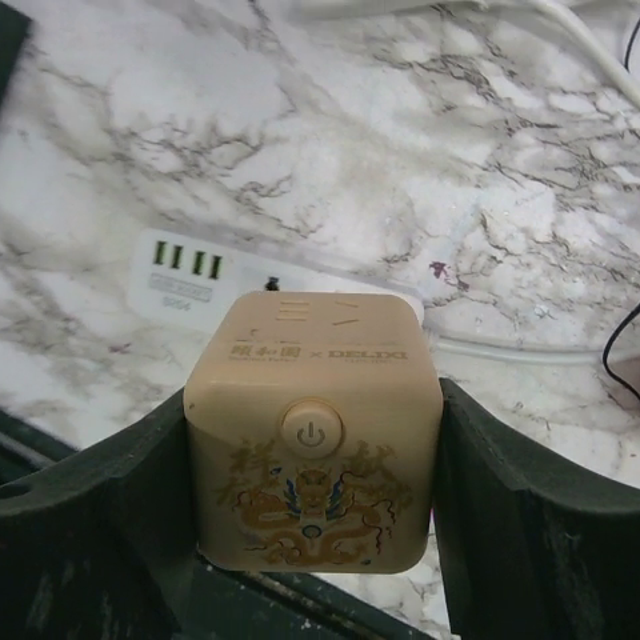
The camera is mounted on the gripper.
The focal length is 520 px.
**Suppose a depth sensor read the white power strip as exactly as far away as the beige cube adapter, and the reading for the beige cube adapter was accurate. Was the reading for the white power strip too low or too high?
1. too high
2. too low**
2. too low

**Would it be a mistake to describe the beige cube adapter as being to the left of the white power strip in this photo?
1. no
2. yes**
2. yes

**If a printer prints this photo starting from its top edge, which of the white power strip or the beige cube adapter gets printed first?
1. the white power strip
2. the beige cube adapter**
1. the white power strip

**Would shoving the white power strip leftward bring it closer to the middle of the picture?
1. yes
2. no**
2. no

**If the photo were flipped upside down, which of the white power strip or the beige cube adapter would end up nearer the bottom edge?
1. the white power strip
2. the beige cube adapter**
1. the white power strip

